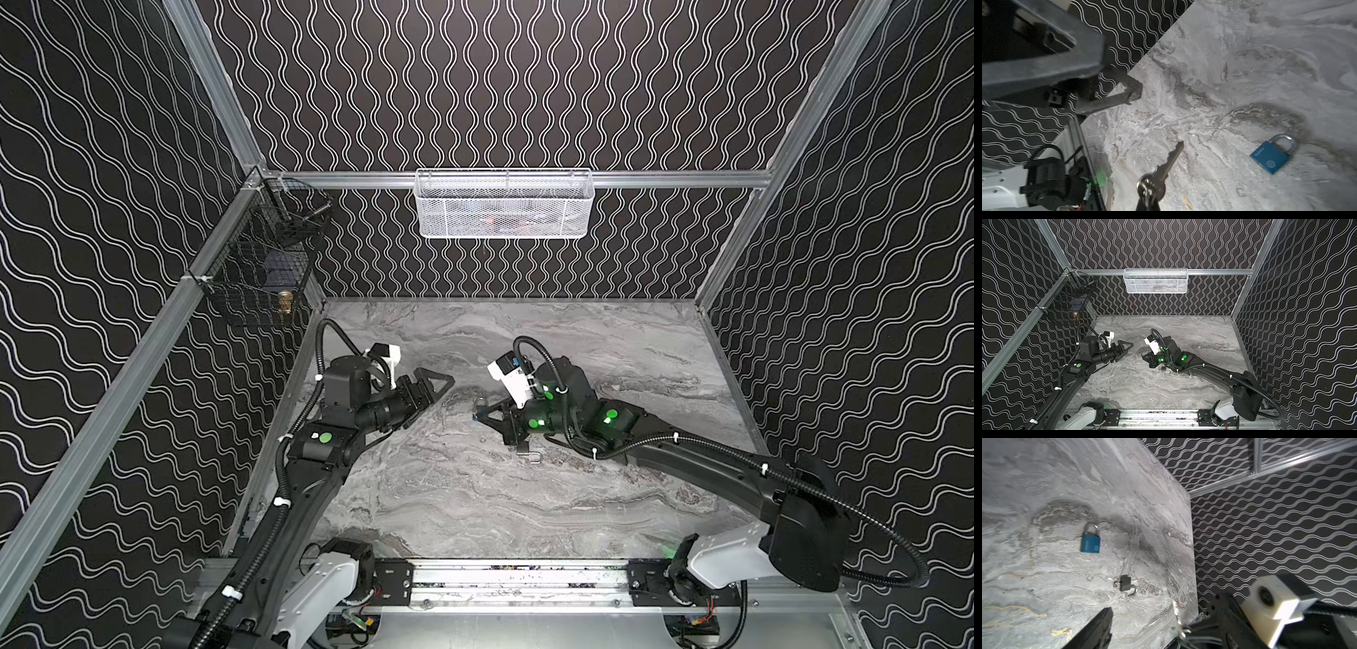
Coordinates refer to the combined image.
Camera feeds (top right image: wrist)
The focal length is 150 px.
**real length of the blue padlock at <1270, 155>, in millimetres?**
It comes to about 65 mm.

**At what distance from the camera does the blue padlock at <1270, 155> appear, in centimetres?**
Somewhere near 23.7 cm.

